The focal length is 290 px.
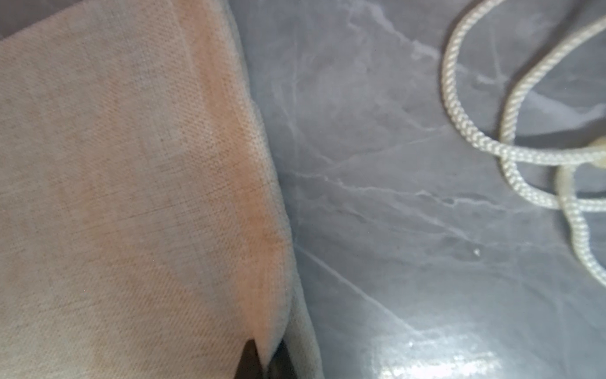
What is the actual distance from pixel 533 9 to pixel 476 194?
0.05m

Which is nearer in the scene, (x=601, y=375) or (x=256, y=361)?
(x=256, y=361)

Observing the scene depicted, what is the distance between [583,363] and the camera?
4.10 inches

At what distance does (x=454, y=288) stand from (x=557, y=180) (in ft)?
0.14

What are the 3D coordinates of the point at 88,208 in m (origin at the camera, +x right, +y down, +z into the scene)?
(-0.074, 0.006, 0.093)

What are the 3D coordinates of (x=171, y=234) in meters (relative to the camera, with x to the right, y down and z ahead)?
(-0.045, 0.014, 0.095)

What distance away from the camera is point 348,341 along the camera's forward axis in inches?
4.03

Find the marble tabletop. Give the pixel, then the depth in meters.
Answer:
(402, 202), 0.100 meters

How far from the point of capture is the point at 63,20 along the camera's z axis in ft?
0.30

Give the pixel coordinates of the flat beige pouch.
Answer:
[37, 225]

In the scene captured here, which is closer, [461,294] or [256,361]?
[256,361]

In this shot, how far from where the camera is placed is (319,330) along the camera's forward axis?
0.10 meters

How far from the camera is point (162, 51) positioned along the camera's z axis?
92mm

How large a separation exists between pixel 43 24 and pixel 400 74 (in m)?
0.12

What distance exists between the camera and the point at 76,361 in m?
0.10

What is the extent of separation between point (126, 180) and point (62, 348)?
6.2cm

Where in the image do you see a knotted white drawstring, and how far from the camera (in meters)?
(507, 151), 0.096 meters

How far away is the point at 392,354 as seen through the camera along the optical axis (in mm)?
103

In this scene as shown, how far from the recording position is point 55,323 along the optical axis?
0.313ft
